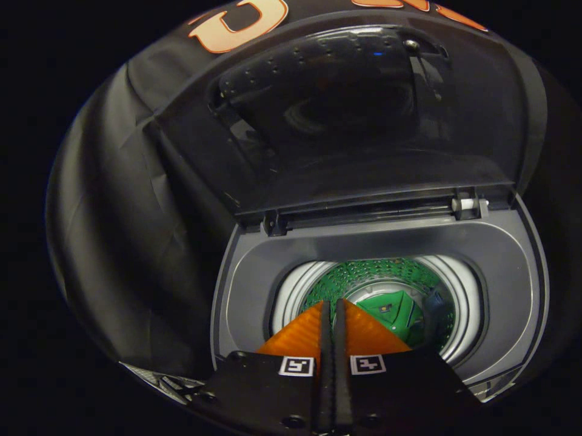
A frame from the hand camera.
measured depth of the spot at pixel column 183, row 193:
23.8 inches
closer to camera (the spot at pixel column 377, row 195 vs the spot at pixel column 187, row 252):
the spot at pixel column 377, row 195
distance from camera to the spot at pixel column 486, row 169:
4.4 inches
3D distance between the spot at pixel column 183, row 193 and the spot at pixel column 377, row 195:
24.6 inches
